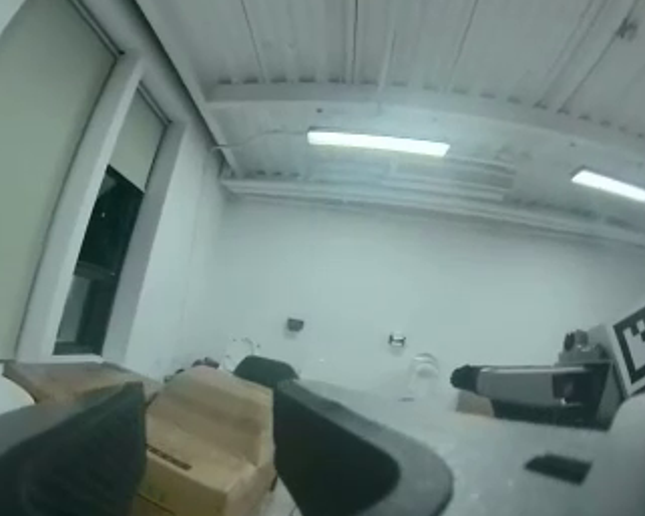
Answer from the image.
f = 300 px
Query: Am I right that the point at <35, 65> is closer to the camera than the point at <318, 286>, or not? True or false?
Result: true
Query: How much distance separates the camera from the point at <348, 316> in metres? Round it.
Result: 3.4 meters
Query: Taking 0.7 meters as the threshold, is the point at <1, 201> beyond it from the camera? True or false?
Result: true
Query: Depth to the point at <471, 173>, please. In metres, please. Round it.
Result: 3.2 meters
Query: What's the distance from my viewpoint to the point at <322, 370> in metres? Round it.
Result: 3.2 meters
